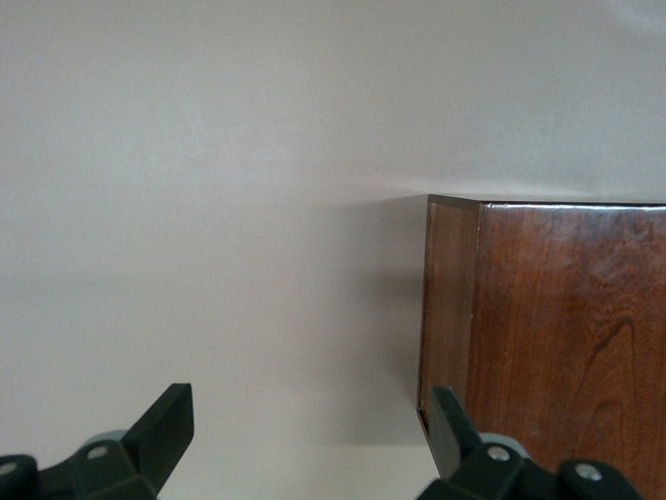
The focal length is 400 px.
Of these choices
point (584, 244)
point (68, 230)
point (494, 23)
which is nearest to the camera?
point (584, 244)

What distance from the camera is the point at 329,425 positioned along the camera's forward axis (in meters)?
0.652

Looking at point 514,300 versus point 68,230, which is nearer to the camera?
point 514,300

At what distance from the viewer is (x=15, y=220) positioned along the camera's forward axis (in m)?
0.589

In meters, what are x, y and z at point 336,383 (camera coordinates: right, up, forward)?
(0.001, -0.205, 0.639)

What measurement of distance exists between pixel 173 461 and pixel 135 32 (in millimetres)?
598

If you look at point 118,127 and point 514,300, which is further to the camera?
point 118,127

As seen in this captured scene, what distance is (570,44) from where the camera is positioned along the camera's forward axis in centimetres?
55.4

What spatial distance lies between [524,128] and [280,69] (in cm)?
35.6

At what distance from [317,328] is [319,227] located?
0.156m

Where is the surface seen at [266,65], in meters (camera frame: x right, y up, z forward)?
(-0.096, 0.262, 0.555)

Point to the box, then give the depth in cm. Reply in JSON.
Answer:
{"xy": [562, 334], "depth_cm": 40.5}

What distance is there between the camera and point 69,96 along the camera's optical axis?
0.560m

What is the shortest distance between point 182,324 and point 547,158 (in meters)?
0.598

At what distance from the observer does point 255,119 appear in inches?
22.37

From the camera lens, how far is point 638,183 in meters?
0.589

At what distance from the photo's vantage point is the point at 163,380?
0.635 metres

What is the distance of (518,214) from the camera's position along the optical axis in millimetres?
384
